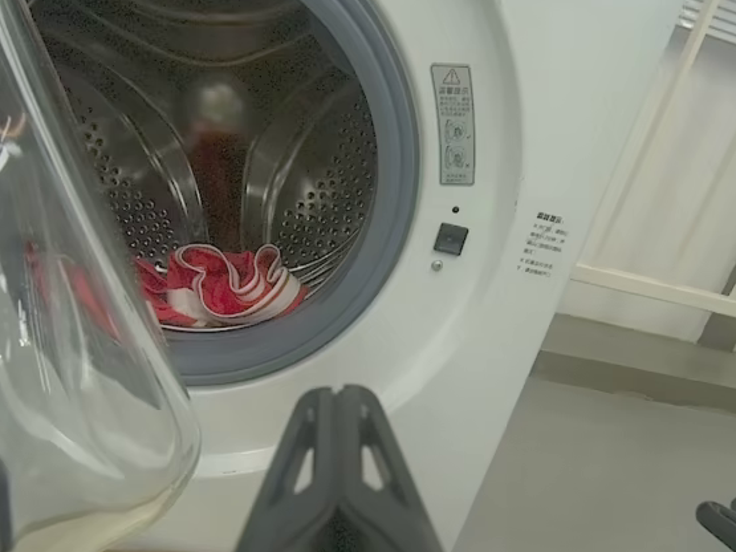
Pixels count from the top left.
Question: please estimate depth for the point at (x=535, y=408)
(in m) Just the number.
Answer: 1.197

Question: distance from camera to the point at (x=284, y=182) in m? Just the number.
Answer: 0.724

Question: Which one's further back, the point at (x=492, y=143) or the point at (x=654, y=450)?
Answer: point at (x=654, y=450)

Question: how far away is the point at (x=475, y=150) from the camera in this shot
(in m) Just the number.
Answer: 0.452

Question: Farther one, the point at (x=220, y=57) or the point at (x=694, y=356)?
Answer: point at (x=694, y=356)

